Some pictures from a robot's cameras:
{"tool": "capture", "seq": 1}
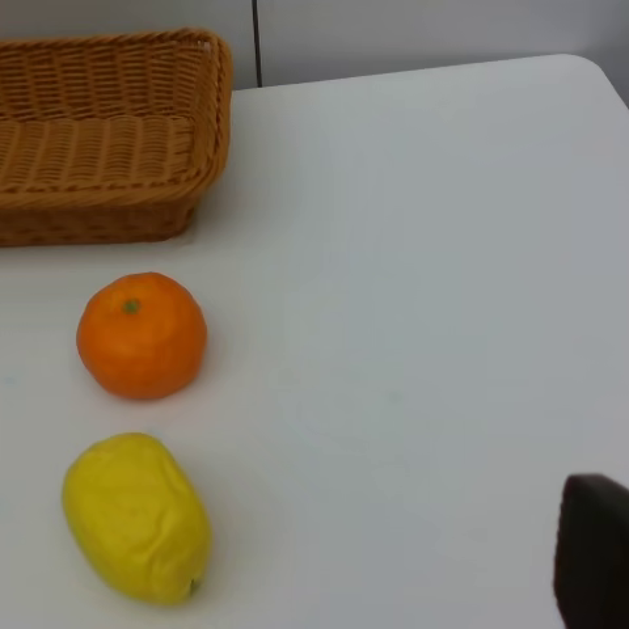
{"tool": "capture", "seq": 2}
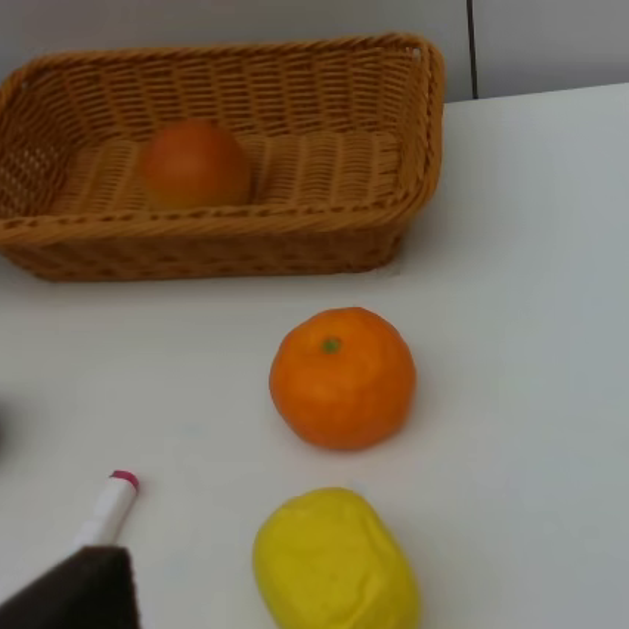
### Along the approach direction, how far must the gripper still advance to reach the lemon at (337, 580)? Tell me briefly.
Still 7.4 inches.

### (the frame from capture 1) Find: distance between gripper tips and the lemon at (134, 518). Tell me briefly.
Close to 9.3 inches.

